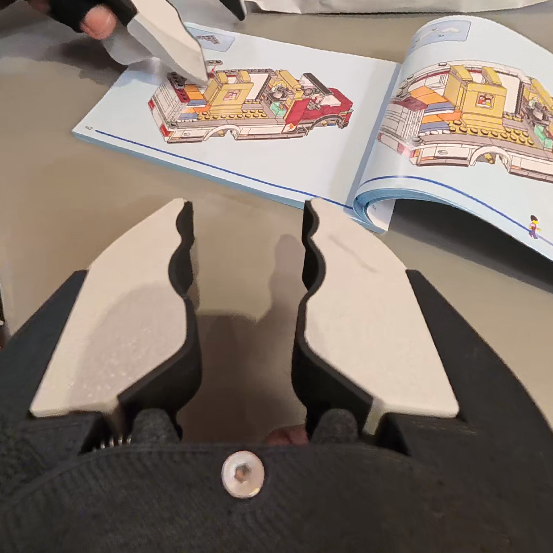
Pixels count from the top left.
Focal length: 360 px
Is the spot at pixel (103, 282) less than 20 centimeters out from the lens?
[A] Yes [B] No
A
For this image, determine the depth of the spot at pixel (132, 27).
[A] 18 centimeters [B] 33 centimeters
A
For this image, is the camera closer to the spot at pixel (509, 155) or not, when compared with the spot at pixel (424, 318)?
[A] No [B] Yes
A
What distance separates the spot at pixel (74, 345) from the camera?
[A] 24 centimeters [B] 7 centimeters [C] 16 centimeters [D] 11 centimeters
B
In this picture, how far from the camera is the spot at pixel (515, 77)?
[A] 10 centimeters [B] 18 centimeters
B
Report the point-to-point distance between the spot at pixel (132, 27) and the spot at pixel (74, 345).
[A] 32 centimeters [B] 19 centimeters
B
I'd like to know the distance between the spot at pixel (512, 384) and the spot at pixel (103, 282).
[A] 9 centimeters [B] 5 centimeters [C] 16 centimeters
A
